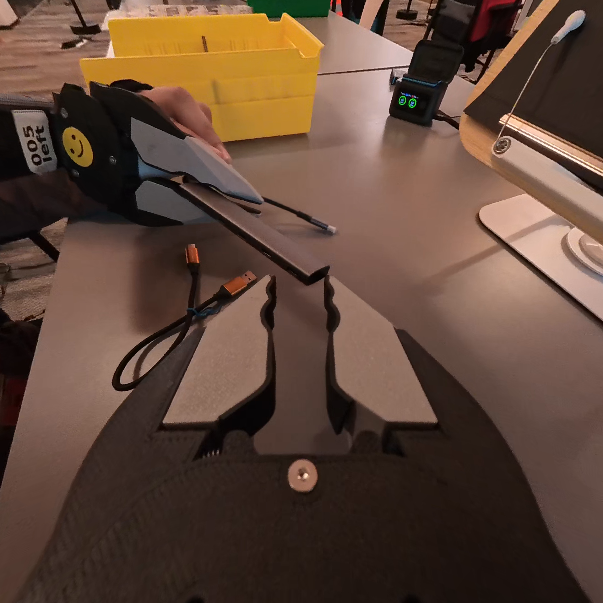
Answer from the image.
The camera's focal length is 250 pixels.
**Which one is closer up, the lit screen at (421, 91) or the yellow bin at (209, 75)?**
the yellow bin

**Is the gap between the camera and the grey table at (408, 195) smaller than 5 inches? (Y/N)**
N

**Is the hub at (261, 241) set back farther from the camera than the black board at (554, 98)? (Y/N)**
N

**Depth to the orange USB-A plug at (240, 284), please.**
around 9.1 inches

